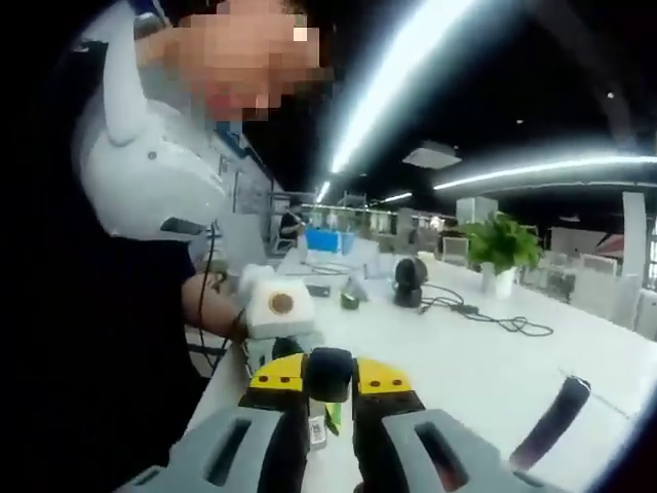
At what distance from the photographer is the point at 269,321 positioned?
0.21 metres

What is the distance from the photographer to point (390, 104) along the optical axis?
7.853ft

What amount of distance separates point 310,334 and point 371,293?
479 mm

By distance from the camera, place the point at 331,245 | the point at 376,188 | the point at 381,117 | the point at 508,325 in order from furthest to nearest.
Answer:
1. the point at 376,188
2. the point at 381,117
3. the point at 331,245
4. the point at 508,325

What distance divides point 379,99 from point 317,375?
2977 mm

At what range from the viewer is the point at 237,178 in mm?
3158

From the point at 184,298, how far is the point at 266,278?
0.22m

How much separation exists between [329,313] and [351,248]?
1.07 metres

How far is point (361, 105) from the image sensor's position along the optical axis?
247.0cm

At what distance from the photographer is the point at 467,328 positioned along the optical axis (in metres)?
0.43

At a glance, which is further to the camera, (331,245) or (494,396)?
(331,245)

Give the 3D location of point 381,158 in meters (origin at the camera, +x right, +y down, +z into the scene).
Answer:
(0.924, -2.024, 4.345)

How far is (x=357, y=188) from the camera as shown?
5.76m

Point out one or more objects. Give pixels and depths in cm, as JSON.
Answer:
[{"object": "dark round cap", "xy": [331, 372], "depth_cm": 9.2}]

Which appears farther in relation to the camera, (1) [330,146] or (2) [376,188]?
(2) [376,188]

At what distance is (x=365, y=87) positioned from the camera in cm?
207.5

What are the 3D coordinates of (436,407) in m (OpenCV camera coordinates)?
(0.124, 0.196, 0.203)

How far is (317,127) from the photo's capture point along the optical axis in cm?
325.7
